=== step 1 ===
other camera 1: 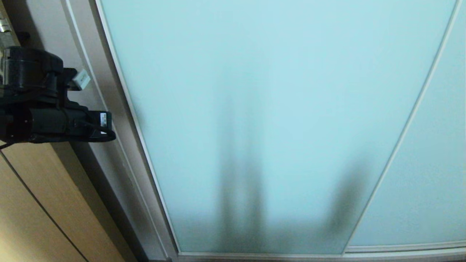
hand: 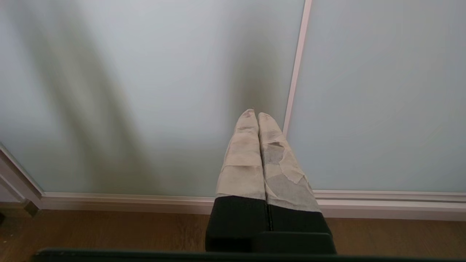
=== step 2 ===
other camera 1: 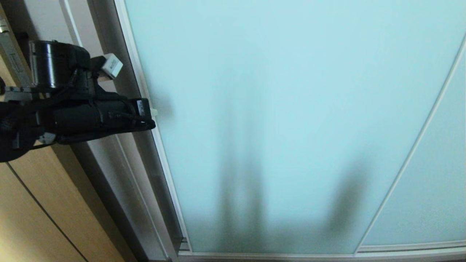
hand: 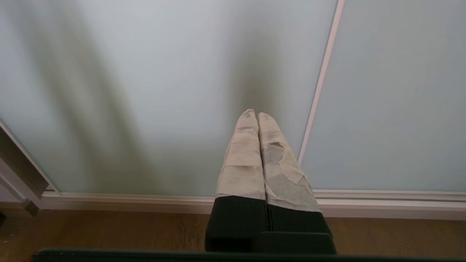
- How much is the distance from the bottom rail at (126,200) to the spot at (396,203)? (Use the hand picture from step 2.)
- 92.7 centimeters
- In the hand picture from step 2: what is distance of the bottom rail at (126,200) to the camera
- 80.7 centimeters
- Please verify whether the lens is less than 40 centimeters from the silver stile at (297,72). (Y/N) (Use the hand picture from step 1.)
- N
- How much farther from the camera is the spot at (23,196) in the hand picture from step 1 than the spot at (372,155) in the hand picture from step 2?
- 12.2 centimeters
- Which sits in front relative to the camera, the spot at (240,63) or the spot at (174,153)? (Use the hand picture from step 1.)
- the spot at (240,63)
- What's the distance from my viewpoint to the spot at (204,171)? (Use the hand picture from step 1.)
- 70.7 centimeters
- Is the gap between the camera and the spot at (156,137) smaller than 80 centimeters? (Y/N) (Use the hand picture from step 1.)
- Y
